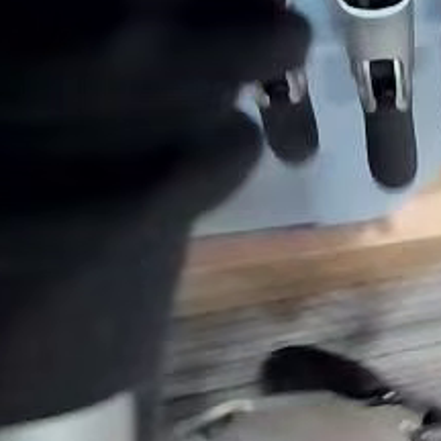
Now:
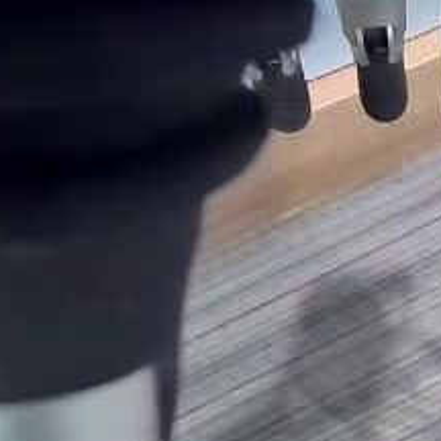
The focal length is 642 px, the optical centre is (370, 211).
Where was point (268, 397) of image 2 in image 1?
out of view
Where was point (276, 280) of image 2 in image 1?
hidden
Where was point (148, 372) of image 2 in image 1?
on the gripper
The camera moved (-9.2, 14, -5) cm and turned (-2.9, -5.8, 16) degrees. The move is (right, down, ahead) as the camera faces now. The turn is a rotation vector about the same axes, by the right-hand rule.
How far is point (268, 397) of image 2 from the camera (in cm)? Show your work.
Match in image 1: out of view, so can't triangulate
Depth by eye ≈ 56.4 cm
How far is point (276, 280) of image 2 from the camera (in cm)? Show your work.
Match in image 1: hidden, so can't triangulate
Depth by eye ≈ 59.4 cm
